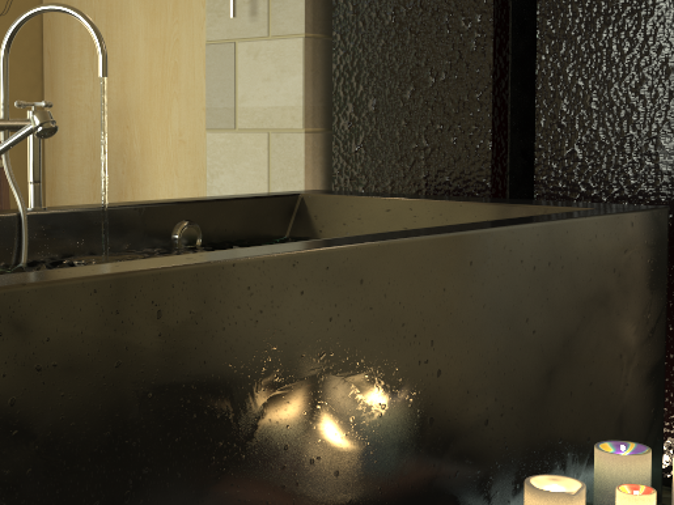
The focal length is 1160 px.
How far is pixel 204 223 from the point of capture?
9.72 feet

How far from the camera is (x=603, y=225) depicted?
2528 mm

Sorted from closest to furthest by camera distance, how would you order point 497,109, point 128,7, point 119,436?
point 119,436, point 497,109, point 128,7

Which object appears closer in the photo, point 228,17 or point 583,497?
point 583,497

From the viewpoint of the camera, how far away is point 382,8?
11.7 feet

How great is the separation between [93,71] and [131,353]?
3.63m

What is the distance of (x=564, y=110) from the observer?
127 inches

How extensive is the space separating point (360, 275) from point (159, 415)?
465mm

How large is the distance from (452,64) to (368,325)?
5.52 ft

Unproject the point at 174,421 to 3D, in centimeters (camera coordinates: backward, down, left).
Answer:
(-159, 23, 22)

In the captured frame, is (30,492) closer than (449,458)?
Yes

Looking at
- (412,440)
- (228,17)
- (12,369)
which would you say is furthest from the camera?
(228,17)

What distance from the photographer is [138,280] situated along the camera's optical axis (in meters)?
1.52

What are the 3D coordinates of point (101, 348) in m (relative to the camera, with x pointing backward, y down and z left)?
(-1.48, 0.12, 0.30)

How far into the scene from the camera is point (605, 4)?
10.2ft

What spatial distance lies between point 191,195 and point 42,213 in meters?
2.06

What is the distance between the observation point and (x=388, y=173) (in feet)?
11.8

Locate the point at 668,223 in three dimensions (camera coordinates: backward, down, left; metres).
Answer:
(-2.77, -0.07, -0.76)

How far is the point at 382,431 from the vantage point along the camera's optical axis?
1.97 meters

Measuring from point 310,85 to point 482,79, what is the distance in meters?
0.66

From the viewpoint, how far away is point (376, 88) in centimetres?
361

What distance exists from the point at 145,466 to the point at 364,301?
19.8 inches

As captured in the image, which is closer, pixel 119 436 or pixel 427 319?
pixel 119 436
